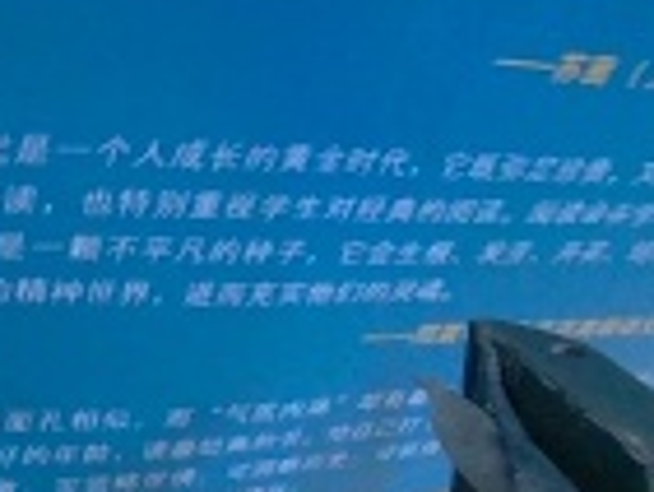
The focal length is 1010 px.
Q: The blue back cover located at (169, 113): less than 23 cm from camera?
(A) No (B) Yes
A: B
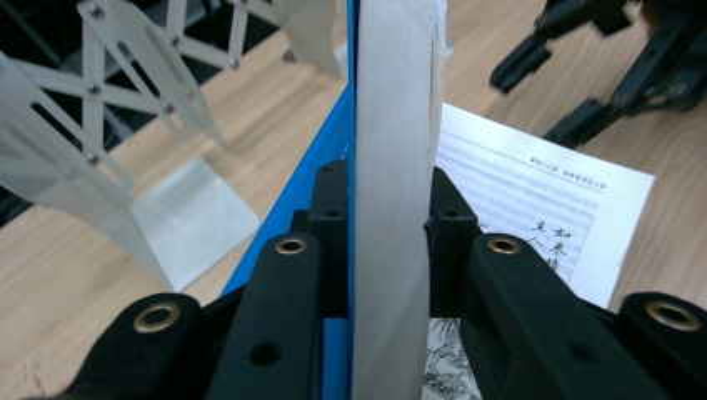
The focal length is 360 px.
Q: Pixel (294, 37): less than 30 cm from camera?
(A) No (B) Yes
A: A
